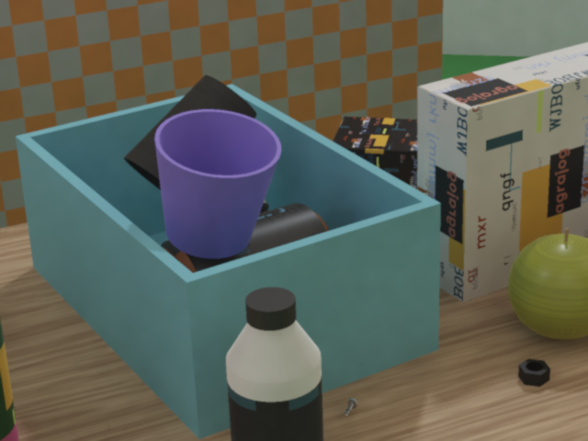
If I'm looking through this camera, how far away is the cup at (208, 199)?
About 0.910 m
Distance of the nut at (534, 372) from the lens?
About 0.935 m
Quick one: the surface at (138, 183) or the bottle at (274, 374), which is farther out from the camera?
The surface at (138, 183)
What's the distance to the surface at (235, 325) from the camera position?
About 0.876 m
What's the z-distance of the surface at (552, 36) from the camera?
About 3.813 m
Please report the distance between the lens and the surface at (584, 141).
About 1.052 m
Which is more close to camera, the surface at (486, 233) or the surface at (127, 64)?
The surface at (486, 233)
From where this photo was taken, how far away is the surface at (24, 107)?
About 1.401 m
